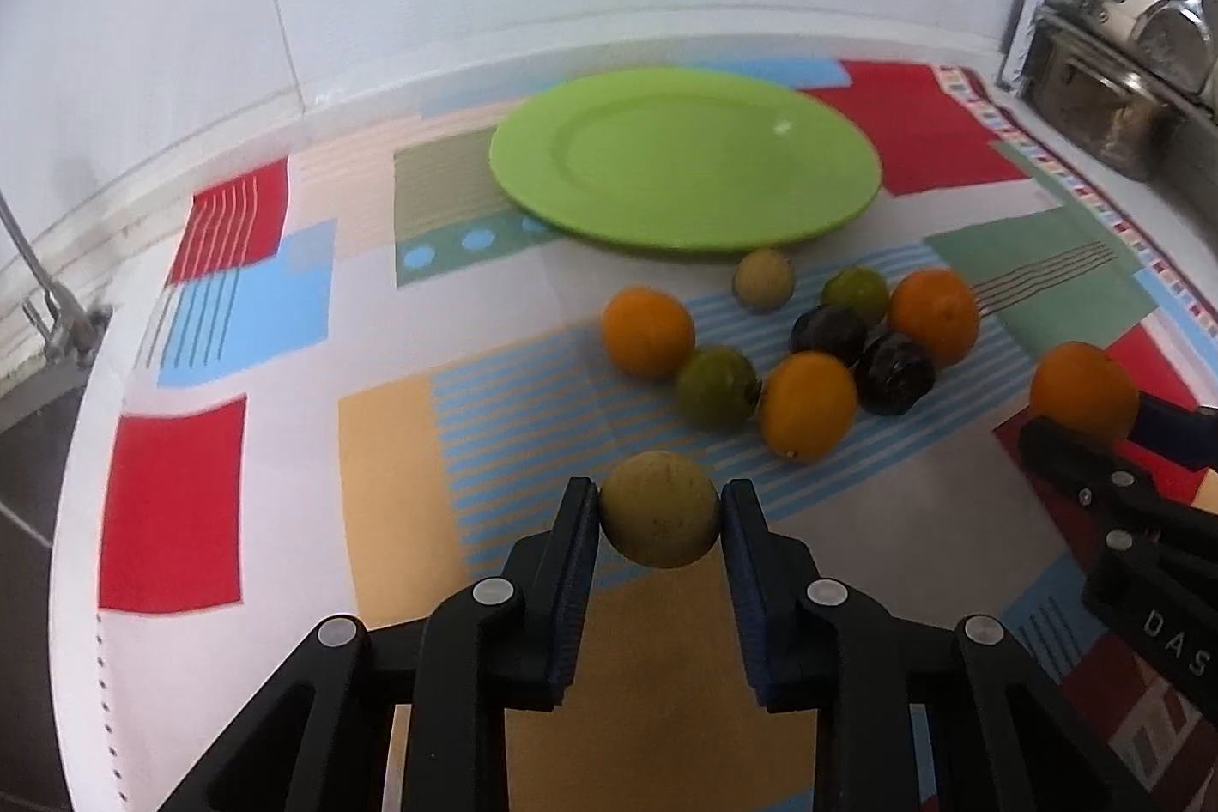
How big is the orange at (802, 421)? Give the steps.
Real span ≈ 3.6 cm
Edges: (792, 459), (823, 353)
Span in pixels = sqrt((823 - 792)^2 + (459 - 353)^2) = 110 px
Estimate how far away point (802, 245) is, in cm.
24.5
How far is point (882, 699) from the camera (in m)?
0.051
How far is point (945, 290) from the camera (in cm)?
18.1
